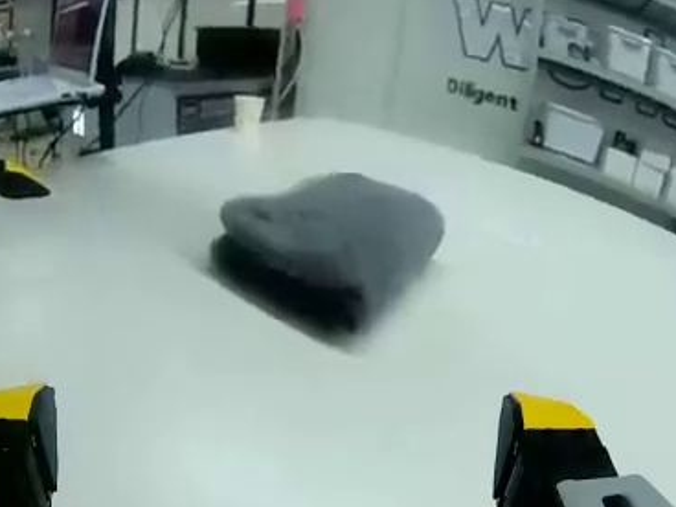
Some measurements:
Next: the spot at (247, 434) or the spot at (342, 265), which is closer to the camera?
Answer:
The spot at (247, 434)
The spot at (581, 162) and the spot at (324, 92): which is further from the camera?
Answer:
The spot at (324, 92)
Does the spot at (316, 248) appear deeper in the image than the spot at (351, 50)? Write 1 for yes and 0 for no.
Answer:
0
